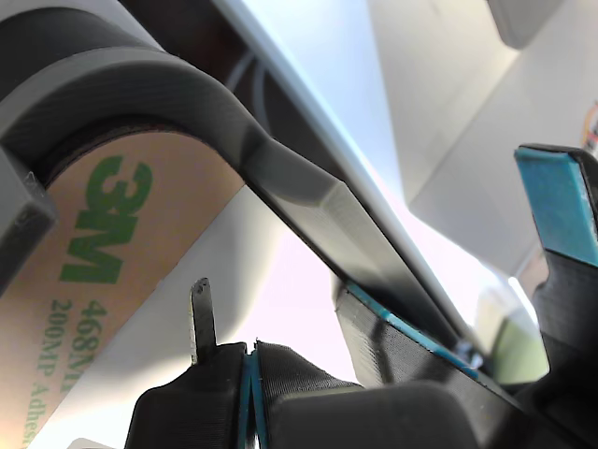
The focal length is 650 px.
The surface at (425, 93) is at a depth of 11.7 in.
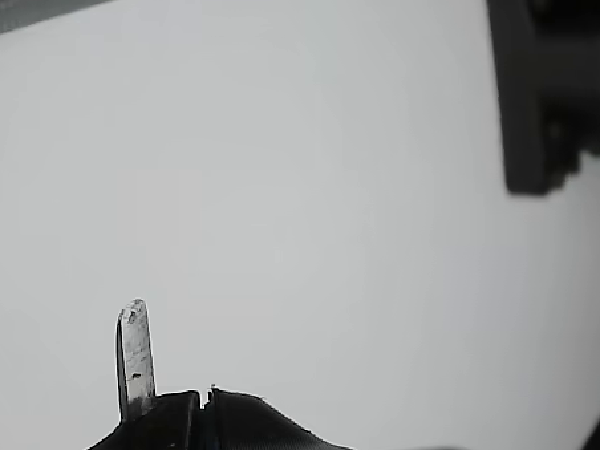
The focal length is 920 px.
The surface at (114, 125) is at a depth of 8.0 in.
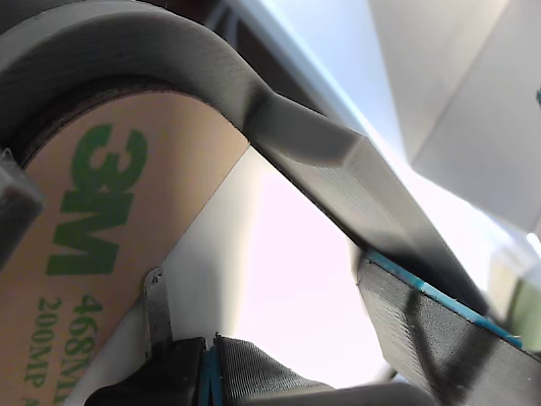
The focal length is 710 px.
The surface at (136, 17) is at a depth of 3.7 in.
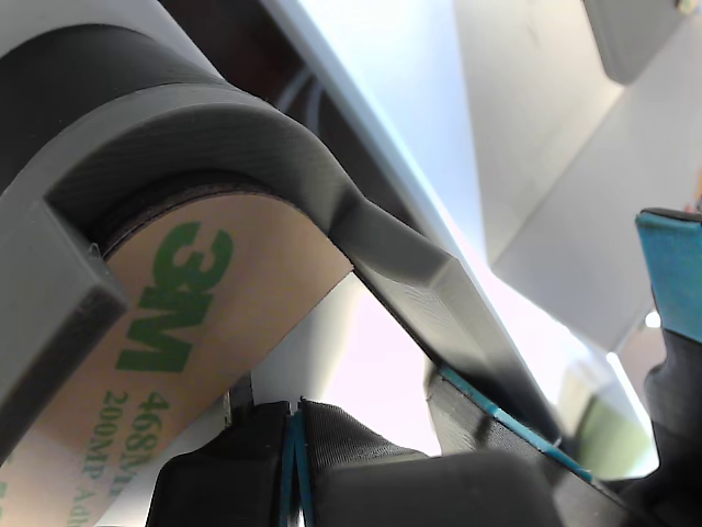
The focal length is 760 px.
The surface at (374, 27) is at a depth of 8.9 in.
